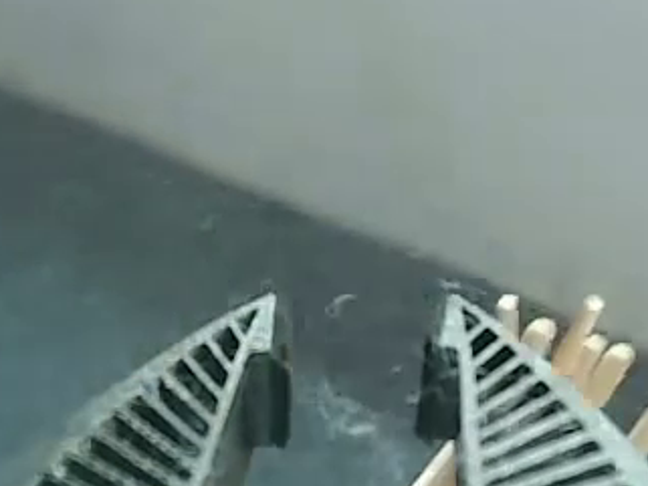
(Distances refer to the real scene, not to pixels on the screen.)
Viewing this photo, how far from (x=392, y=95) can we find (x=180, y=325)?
154 millimetres

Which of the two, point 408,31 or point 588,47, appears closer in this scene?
point 588,47

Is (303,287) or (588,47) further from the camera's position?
(303,287)

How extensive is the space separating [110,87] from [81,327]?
15.8cm

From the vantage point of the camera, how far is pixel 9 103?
0.57 meters

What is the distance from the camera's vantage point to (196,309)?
0.46 metres

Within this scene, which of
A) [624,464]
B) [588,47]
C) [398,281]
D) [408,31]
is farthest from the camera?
[398,281]

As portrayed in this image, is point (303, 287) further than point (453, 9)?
Yes

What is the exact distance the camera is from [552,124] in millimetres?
409

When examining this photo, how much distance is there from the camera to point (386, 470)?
40.9 centimetres

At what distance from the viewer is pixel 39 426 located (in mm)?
411

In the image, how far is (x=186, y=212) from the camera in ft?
1.69

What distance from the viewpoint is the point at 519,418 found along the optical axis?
101 mm

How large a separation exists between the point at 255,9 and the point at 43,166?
171 millimetres

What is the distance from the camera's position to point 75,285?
47.0 cm

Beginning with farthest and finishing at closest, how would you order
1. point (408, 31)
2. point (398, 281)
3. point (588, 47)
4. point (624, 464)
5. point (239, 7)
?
point (398, 281) → point (239, 7) → point (408, 31) → point (588, 47) → point (624, 464)

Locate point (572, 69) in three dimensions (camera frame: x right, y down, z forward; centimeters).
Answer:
(10.7, -7.5, 38.6)

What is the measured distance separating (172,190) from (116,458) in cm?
43.9

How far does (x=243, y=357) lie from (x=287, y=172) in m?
0.40

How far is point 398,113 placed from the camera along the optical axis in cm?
44.7

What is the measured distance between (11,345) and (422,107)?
226mm

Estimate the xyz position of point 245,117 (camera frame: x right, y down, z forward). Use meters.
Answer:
(-0.044, -0.069, 0.500)

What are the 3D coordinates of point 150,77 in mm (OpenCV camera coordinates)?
(-99, -94, 515)
